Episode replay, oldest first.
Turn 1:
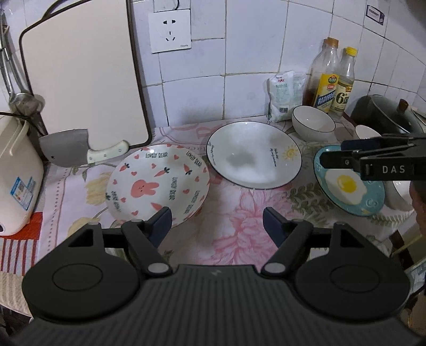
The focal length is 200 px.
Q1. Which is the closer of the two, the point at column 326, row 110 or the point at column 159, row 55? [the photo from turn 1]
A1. point at column 159, row 55

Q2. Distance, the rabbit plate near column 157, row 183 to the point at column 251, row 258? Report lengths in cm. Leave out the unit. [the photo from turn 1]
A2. 21.9

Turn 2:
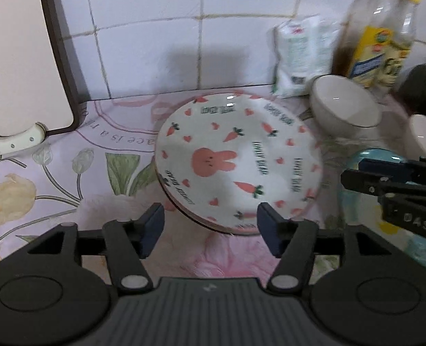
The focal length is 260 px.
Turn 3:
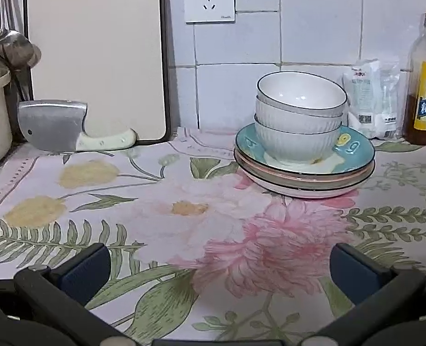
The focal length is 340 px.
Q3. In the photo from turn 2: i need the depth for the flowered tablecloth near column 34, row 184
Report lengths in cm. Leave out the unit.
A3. 28.6

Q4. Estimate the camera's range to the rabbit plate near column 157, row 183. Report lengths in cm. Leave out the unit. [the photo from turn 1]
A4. 37.1

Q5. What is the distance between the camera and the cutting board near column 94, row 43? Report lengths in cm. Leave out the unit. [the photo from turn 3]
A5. 53.7

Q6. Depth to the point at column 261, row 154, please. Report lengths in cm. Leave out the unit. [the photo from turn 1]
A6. 41.9

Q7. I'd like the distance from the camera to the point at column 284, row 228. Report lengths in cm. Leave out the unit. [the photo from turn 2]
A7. 10.9

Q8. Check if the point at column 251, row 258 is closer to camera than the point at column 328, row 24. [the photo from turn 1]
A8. Yes

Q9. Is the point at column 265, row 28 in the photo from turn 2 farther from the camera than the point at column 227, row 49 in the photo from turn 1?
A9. No

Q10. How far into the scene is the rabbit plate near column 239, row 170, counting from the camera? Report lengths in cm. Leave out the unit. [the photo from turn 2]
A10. 30.5

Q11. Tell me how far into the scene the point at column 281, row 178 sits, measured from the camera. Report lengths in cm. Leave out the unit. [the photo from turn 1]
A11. 36.3

